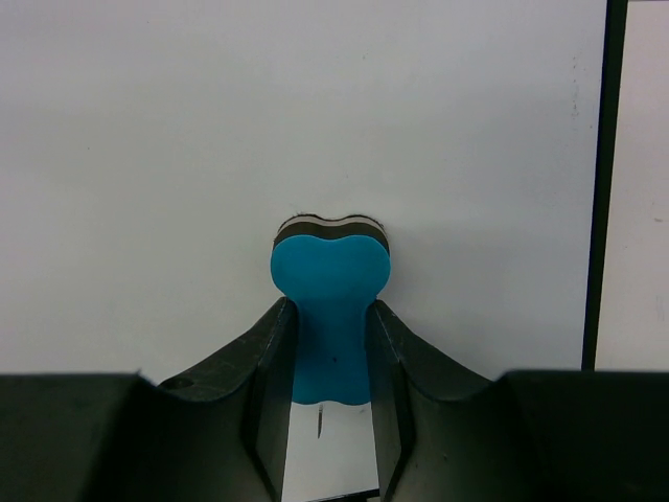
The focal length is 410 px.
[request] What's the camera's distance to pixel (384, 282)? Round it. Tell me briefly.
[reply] In camera coordinates, pixel (384, 282) has a depth of 13 centimeters.
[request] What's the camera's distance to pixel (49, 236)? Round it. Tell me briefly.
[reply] In camera coordinates, pixel (49, 236) has a depth of 14 centimeters.
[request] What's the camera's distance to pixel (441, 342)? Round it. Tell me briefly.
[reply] In camera coordinates, pixel (441, 342) has a depth of 17 centimeters.
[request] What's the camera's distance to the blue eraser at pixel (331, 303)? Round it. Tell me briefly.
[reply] In camera coordinates, the blue eraser at pixel (331, 303) has a depth of 14 centimeters.
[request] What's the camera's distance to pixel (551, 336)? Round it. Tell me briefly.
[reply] In camera coordinates, pixel (551, 336) has a depth of 17 centimeters.
